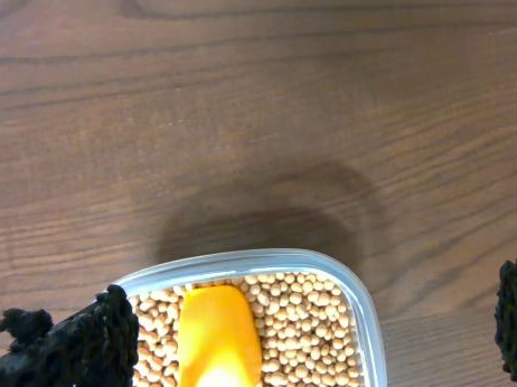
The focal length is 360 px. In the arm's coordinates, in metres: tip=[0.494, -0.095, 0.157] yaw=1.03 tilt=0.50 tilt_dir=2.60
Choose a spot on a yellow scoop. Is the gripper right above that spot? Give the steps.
Yellow scoop: pixel (219, 342)
Going straight down, the gripper lands at: (305, 263)
Gap right in the picture ~ -0.041 m
Gap up in the picture ~ -0.038 m
Picture right, in the arm's axes = (cos(yaw), sin(yaw)) = (cos(1.03), sin(1.03)) = (0.515, 0.857)
Picture up, in the arm's axes = (-sin(yaw), cos(yaw)) = (-0.857, 0.515)
Move = gap right * picture right + gap up * picture up = -0.041 * (0.515, 0.857) + (-0.038) * (-0.857, 0.515) = (0.011, -0.055) m
Target = tip + move = (0.494, -0.095) + (0.011, -0.055) = (0.505, -0.150) m
Length of the move = sqrt(0.011**2 + (-0.055)**2) = 0.056 m
Lined up (within 0.02 m)? 0.056 >= 0.02, so no
